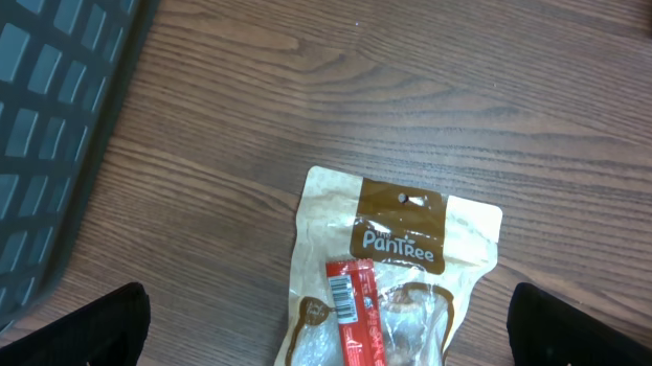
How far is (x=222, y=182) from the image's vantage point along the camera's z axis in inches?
10.81

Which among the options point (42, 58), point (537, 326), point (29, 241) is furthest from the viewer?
point (29, 241)

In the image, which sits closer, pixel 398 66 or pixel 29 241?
pixel 29 241

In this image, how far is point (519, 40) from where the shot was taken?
277 millimetres

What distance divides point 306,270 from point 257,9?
215mm

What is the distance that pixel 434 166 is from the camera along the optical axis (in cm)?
27.4

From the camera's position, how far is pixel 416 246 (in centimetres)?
25.2

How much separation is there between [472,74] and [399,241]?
0.149 m

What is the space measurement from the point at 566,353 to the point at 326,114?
0.759 feet

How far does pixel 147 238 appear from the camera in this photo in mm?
273

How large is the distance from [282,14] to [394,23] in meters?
0.093

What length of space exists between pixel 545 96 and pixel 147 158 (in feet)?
1.080

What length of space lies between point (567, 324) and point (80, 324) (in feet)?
0.326

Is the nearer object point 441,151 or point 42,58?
point 42,58

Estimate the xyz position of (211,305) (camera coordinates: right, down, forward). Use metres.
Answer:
(-0.092, 0.099, 0.272)

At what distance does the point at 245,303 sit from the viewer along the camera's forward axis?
0.271 meters

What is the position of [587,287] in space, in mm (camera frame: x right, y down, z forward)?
(209, 83, 270)

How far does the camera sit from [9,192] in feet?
0.601

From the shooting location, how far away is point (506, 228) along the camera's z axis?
0.892ft

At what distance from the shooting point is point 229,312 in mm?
271

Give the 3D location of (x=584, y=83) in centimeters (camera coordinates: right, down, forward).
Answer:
(21.1, -8.1, 27.5)

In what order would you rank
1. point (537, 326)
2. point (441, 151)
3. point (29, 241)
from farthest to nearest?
point (441, 151) → point (29, 241) → point (537, 326)
